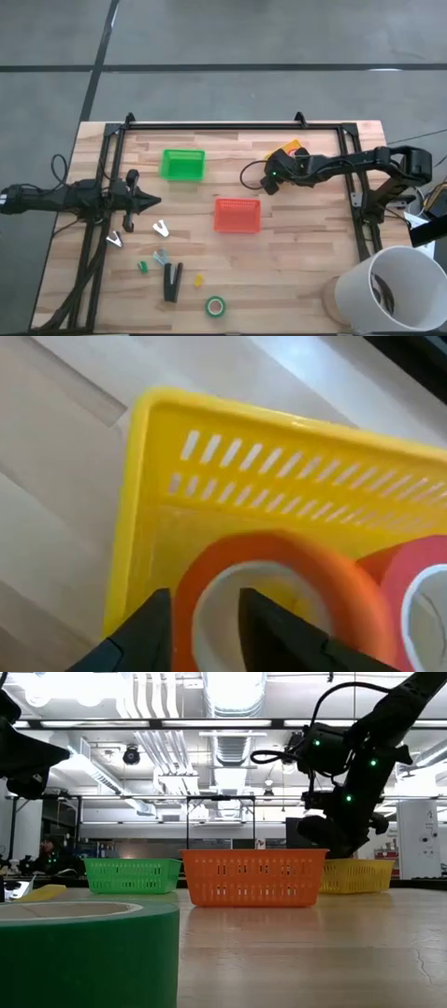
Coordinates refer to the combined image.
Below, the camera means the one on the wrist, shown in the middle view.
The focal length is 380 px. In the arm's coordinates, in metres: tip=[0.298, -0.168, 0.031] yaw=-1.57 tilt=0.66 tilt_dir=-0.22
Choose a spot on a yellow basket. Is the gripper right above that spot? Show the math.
Yellow basket: pixel (155, 488)
Going straight down, the gripper lands at: (208, 615)
Offset right in the picture ~ -0.015 m
Offset up in the picture ~ 0.050 m
Picture right, in the arm's axes = (cos(yaw), sin(yaw)) = (cos(-1.57), sin(-1.57)) = (0.001, -1.000)
Picture up, in the arm's axes = (-sin(yaw), cos(yaw)) = (1.000, 0.001)
Move = offset right * picture right + offset up * picture up = -0.015 * (0.001, -1.000) + 0.050 * (1.000, 0.001) = (0.050, 0.015) m
New position = tip + move = (0.298, -0.168) + (0.050, 0.015) = (0.348, -0.153) m
Length of the move = sqrt(0.050**2 + 0.015**2) = 0.052 m
Lined up (within 0.02 m)? 0.052 >= 0.02, so no
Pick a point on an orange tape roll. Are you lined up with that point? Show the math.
Orange tape roll: pixel (345, 600)
Going straight down, the gripper lands at: (208, 615)
Offset right in the picture ~ 0.034 m
Offset up in the picture ~ 0.002 m
Picture right, in the arm's axes = (cos(yaw), sin(yaw)) = (cos(-1.57), sin(-1.57)) = (0.001, -1.000)
Picture up, in the arm's axes = (-sin(yaw), cos(yaw)) = (1.000, 0.001)
Move = offset right * picture right + offset up * picture up = 0.034 * (0.001, -1.000) + 0.002 * (1.000, 0.001) = (0.002, -0.034) m
New position = tip + move = (0.298, -0.168) + (0.002, -0.034) = (0.300, -0.202) m
Length of the move = sqrt(0.002**2 + (-0.034)**2) = 0.034 m
Lined up (within 0.02 m)? 0.034 >= 0.02, so no
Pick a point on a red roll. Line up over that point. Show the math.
Red roll: pixel (442, 611)
Going straight down, the gripper lands at: (208, 615)
Offset right in the picture ~ 0.084 m
Offset up in the picture ~ 0.002 m
Picture right, in the arm's axes = (cos(yaw), sin(yaw)) = (cos(-1.57), sin(-1.57)) = (0.001, -1.000)
Picture up, in the arm's axes = (-sin(yaw), cos(yaw)) = (1.000, 0.001)
Move = offset right * picture right + offset up * picture up = 0.084 * (0.001, -1.000) + 0.002 * (1.000, 0.001) = (0.002, -0.084) m
New position = tip + move = (0.298, -0.168) + (0.002, -0.084) = (0.300, -0.252) m
Length of the move = sqrt(0.002**2 + (-0.084)**2) = 0.084 m
Lined up before the move (within 0.02 m)? 0.084 >= 0.02, so no
